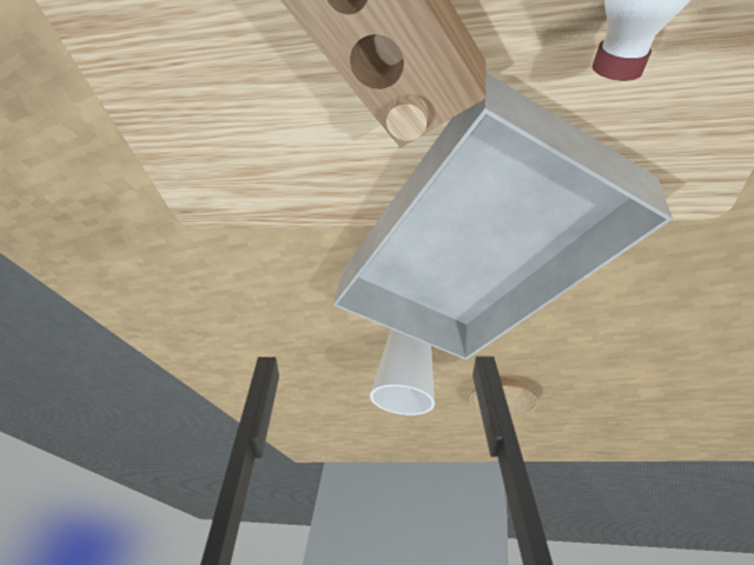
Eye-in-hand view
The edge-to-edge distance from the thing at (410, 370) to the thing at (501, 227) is 35 mm.
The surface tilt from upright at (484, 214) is 90 deg.
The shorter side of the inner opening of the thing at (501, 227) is 166 mm.
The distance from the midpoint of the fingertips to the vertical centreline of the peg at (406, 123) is 35 mm.
